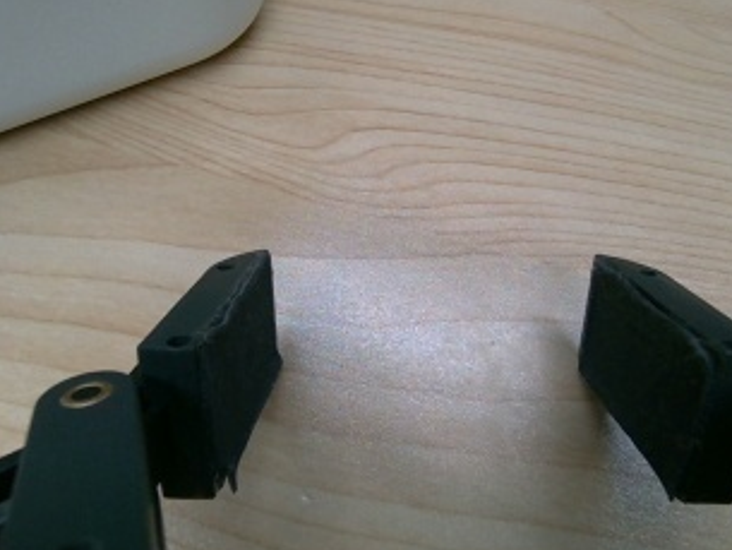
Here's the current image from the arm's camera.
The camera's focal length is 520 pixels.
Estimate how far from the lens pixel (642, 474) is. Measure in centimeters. 9.7 centimeters
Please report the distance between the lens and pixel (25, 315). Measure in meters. 0.114 meters
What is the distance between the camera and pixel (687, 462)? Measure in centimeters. 6.5 centimeters
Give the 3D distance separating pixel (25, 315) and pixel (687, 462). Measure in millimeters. 125 millimeters
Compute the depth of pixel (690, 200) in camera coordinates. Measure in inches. 5.0 inches
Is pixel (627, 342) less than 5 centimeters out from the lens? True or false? false
